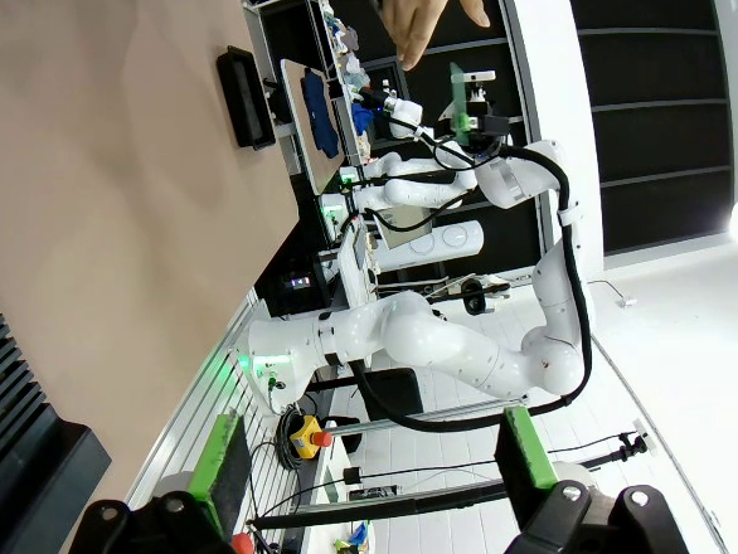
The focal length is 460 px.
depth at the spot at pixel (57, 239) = 0.29 meters
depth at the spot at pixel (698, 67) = 4.02 meters
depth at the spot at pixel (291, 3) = 3.96 meters
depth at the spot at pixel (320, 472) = 1.06 meters
